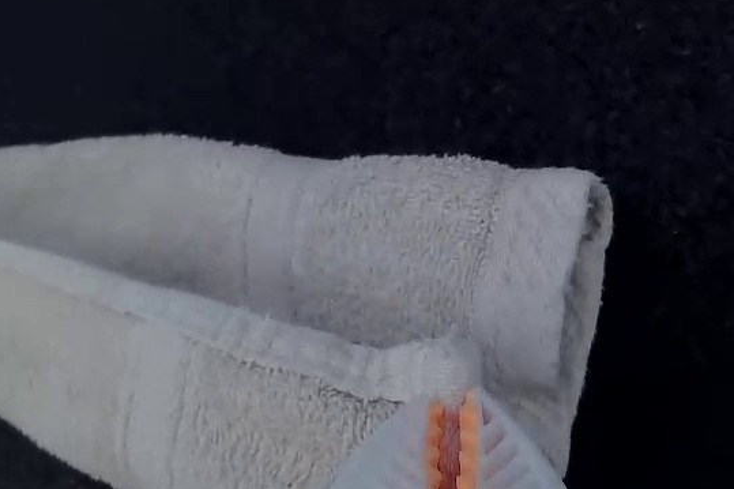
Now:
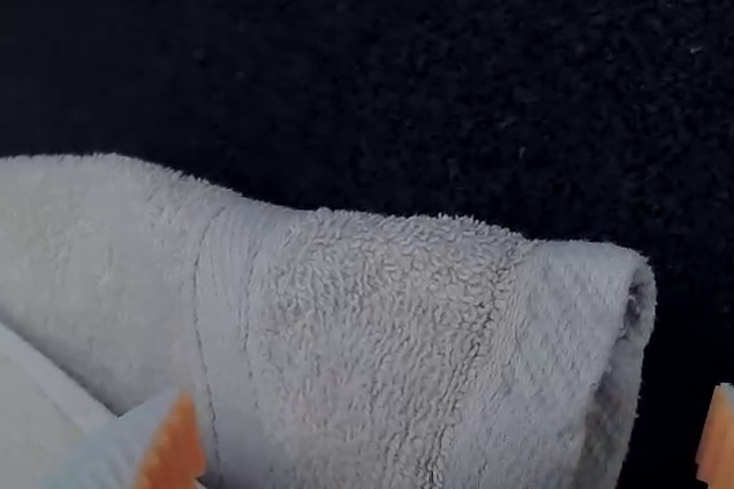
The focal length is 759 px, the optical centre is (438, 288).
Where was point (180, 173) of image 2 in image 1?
[232, 142]
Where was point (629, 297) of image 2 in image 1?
[588, 205]
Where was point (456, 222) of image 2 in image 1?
[458, 161]
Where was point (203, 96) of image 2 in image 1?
[254, 81]
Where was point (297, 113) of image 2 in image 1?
[334, 91]
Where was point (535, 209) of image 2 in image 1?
[521, 151]
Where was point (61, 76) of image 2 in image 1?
[123, 72]
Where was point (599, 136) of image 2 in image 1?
[569, 94]
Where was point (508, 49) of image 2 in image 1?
[499, 34]
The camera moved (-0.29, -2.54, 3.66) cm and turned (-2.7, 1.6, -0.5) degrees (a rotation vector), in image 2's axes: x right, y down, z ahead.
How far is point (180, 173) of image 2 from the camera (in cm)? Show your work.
In image 1: (232, 142)
Lens distortion: too large to triangulate
Depth by eye ≈ 16.7 cm
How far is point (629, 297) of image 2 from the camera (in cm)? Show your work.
In image 1: (588, 205)
Lens distortion: small
With the camera's turn undone = (588, 205) rotated by (2.7, -1.6, 0.5) degrees = (568, 170)
Shift in y = 170 − 297 = -127 px
Pixels from centre = 170 − 288 = -118 px
Depth = (focal length × move down − pixels from centre × move ahead) / shift = (759 × (-2.54) − (-118) × 3.66) / (-127) = (-1927.86 − (-431.88)) / (-127) = -1495.98 / (-127) = 11.8 cm
